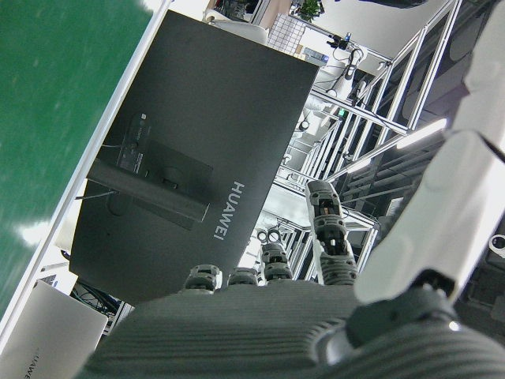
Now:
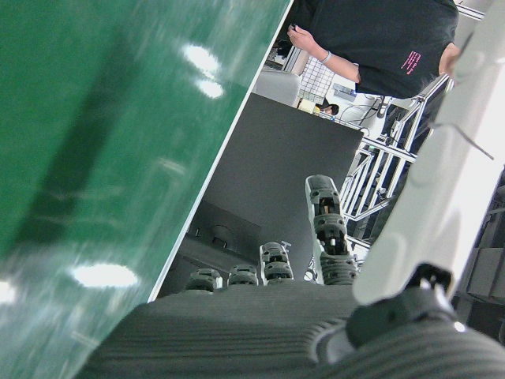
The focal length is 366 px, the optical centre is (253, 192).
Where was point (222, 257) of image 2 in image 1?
[171, 196]
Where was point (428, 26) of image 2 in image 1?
out of view
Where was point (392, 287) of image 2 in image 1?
on the gripper
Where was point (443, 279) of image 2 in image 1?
on the gripper
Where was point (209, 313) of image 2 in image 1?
on the gripper
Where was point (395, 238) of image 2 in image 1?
on the gripper
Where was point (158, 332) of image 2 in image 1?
on the gripper
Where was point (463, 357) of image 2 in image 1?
on the gripper
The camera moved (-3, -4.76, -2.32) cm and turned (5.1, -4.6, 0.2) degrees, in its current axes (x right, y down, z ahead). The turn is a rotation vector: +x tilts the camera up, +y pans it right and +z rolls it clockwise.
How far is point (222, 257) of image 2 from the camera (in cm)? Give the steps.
Match in image 1: (171, 196)
Lens distortion: small
Without the rotation = (171, 196) rotated by (-5.1, 4.6, -0.2) degrees = (201, 229)
Parallax in y = 229 - 257 = -28 px
Pixels from centre = 229 - 192 = 37 px
Depth = (focal length * move down - pixels from centre * move ahead) / parallax = (366 * (-4.76) - 37 * (-2.32)) / (-28) = (-1742.16 - (-85.84)) / (-28) = -1656.32 / (-28) = 59.2 cm
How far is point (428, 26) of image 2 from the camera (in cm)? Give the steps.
Match in image 1: out of view, so can't triangulate
Estimated depth ≈ 160.6 cm
